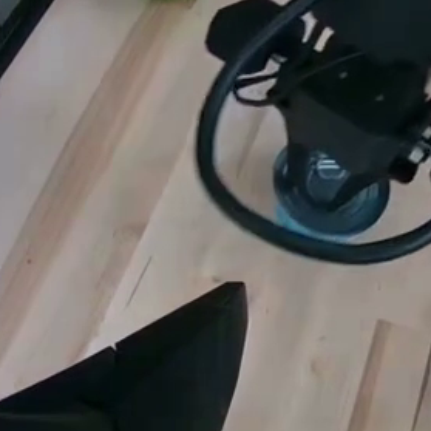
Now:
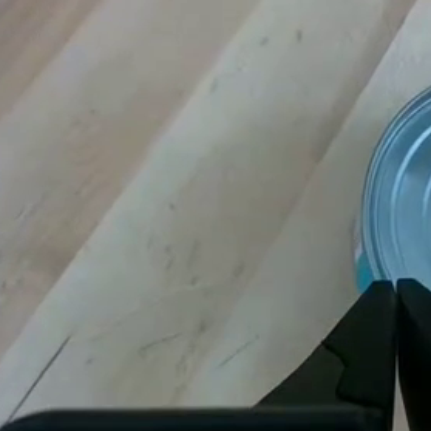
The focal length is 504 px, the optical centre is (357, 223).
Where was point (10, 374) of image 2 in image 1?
[131, 272]
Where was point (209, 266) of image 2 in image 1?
[200, 223]
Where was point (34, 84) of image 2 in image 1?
[111, 159]
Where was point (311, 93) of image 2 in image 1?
[230, 148]
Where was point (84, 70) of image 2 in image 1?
[131, 150]
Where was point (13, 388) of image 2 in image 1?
[134, 277]
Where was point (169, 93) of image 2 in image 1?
[170, 156]
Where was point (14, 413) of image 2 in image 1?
[136, 285]
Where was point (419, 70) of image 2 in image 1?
[276, 132]
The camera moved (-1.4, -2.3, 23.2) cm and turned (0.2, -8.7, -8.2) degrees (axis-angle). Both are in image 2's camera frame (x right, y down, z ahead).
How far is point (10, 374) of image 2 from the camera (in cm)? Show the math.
Match in image 1: (131, 272)
Lens distortion: too large to triangulate
Estimated depth: about 12.9 cm
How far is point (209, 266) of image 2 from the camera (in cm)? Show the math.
Match in image 1: (200, 223)
Lens distortion: small
Corrected for the turn = (200, 223) rotated by (-0.2, 8.7, 8.2) degrees = (282, 208)
Disparity in x = 282 - 209 = 73 px
Pixels from centre = 282 - 357 = -75 px
Depth = (focal length * move right - pixels from centre * move ahead) / disparity = (504 * (-1.4) - (-75) * 23.2) / 73 = (-705.6 - (-1740)) / 73 = 1034.4 / 73 = 14.2 cm
